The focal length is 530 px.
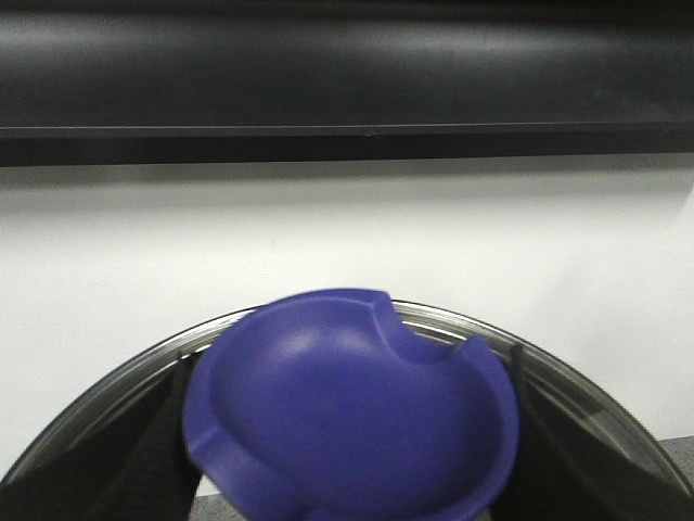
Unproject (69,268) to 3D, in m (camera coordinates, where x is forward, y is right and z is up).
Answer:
(0.394, -0.203, -0.022)

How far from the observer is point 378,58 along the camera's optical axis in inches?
13.68

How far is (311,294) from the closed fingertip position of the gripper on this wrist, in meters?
0.02

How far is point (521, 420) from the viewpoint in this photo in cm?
8.9

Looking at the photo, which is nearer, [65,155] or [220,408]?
[220,408]

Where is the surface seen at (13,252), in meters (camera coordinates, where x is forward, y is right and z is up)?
(0.383, -0.237, -0.010)

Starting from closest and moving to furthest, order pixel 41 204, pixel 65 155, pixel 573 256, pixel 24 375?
pixel 65 155
pixel 41 204
pixel 24 375
pixel 573 256

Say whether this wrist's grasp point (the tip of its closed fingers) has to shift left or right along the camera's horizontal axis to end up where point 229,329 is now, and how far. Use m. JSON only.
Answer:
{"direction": "left", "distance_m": 0.024}

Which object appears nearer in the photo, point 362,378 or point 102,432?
point 102,432

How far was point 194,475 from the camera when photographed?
0.10 m

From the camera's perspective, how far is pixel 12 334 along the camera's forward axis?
404 millimetres

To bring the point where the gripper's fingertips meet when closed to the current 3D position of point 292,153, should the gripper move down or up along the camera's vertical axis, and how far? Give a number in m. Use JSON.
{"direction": "up", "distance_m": 0.086}

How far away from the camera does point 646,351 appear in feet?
1.66

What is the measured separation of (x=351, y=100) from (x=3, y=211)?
0.827 ft

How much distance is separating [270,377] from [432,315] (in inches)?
3.28

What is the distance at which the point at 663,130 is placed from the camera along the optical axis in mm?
369

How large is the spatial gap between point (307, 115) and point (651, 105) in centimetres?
24.2

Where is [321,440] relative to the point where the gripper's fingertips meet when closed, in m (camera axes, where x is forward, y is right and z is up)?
(-0.017, -0.004, -0.004)

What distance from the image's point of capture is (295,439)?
98 mm

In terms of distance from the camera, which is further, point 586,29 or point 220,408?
point 586,29

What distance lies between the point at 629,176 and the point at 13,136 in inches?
17.54

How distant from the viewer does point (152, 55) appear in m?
0.32

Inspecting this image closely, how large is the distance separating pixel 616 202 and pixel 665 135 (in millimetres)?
94

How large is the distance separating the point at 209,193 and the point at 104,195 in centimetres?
7.2

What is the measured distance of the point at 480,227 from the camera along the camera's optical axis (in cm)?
44.1

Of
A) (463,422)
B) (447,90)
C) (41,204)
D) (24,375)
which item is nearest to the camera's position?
(463,422)

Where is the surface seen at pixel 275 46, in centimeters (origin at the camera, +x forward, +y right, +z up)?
(33.6, -4.5, 12.1)
